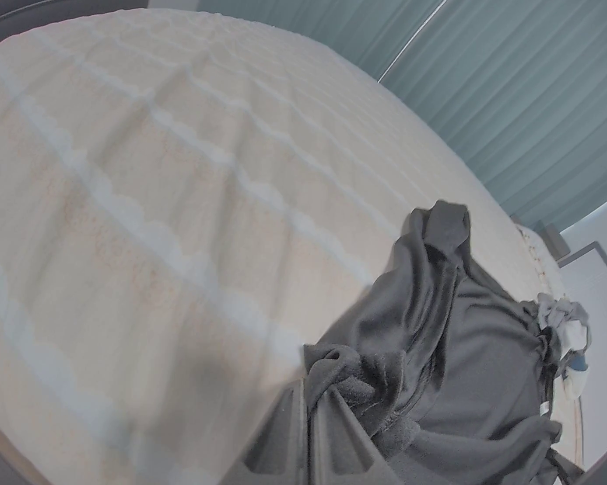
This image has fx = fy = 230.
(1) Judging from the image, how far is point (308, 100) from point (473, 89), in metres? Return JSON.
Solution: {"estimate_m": 1.453}
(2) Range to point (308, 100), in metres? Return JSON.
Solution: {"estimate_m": 0.302}
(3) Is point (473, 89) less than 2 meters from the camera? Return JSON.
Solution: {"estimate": true}
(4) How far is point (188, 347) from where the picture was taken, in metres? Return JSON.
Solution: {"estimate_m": 0.085}
